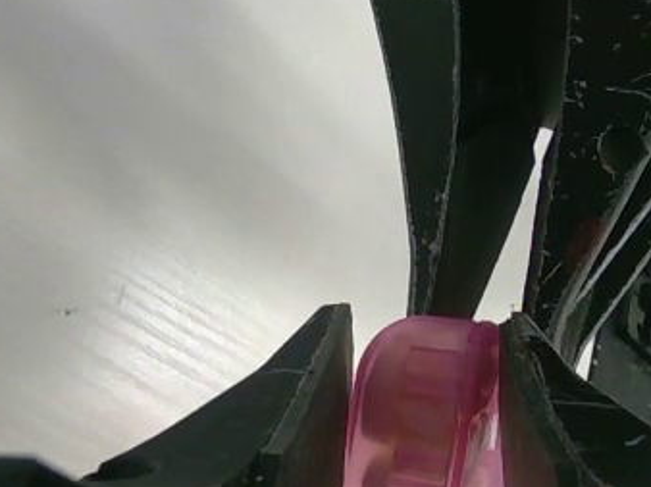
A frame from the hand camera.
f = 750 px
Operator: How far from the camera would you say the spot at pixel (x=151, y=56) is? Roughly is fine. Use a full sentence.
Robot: The spot at pixel (x=151, y=56) sits 271 millimeters from the camera.
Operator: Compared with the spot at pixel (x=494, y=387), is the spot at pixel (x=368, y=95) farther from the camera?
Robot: Yep
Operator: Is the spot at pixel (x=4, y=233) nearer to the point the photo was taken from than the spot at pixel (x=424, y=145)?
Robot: Nope
